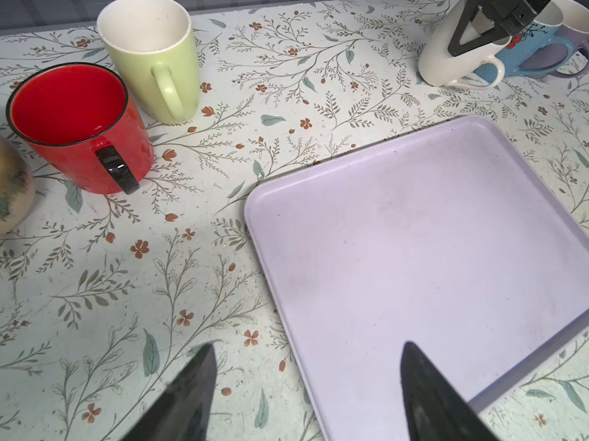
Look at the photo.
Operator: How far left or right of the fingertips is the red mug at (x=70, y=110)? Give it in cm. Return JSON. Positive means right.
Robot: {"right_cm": -23.2}
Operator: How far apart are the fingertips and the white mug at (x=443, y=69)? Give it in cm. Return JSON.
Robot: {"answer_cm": 43.3}
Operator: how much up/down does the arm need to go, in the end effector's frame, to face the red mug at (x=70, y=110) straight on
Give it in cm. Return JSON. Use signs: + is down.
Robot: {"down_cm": -3.4}
